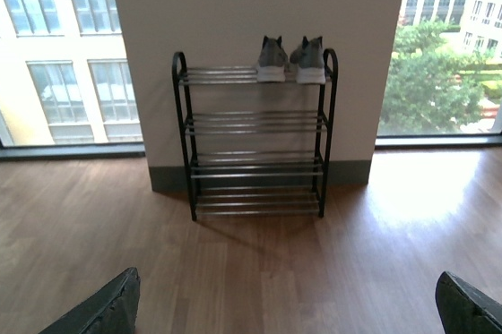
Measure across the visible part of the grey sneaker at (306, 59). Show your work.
True size ≈ 14.1 cm
Edges: (305, 36), (308, 82)
Size in the image = √((308 − 305)² + (82 − 36)²) = 46 px
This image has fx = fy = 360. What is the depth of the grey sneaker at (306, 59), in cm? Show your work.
Distance from the camera = focal length × true size ÷ size in the image = 360 × 14.1 ÷ 46 = 110.3 cm
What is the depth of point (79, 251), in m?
1.094
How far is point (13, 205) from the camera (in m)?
1.313
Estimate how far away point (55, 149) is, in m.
1.698
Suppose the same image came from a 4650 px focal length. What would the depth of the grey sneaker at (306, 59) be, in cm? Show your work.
Distance from the camera = focal length × true size ÷ size in the image = 4650 × 14.1 ÷ 46 = 1425.3 cm
